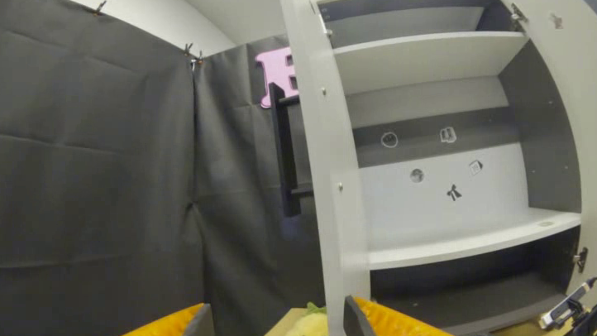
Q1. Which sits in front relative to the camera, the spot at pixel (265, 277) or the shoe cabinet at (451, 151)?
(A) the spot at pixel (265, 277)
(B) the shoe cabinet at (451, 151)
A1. (B)

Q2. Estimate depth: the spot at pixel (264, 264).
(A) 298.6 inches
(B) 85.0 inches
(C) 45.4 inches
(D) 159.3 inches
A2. (C)

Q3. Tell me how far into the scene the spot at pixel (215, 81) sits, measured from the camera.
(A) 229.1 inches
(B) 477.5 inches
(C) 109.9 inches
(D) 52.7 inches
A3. (D)

